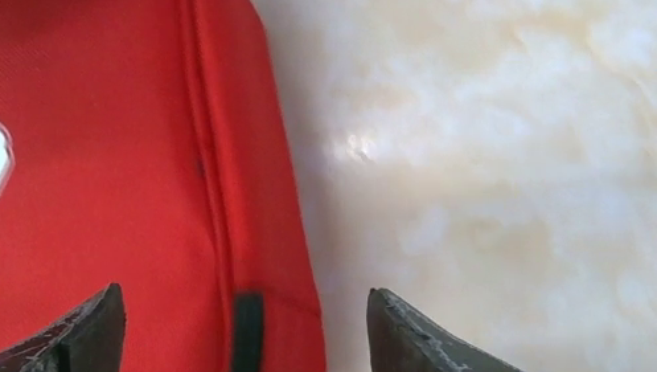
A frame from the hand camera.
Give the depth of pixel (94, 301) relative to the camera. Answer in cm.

Roughly 12.3 centimetres.

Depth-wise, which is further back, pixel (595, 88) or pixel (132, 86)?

Pixel (595, 88).

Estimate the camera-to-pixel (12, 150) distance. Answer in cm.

Roughly 21.3 centimetres.

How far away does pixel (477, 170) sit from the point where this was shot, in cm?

Roughly 26.6 centimetres.

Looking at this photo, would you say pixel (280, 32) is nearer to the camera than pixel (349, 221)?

No.

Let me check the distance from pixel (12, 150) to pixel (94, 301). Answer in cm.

Roughly 12.2 centimetres.

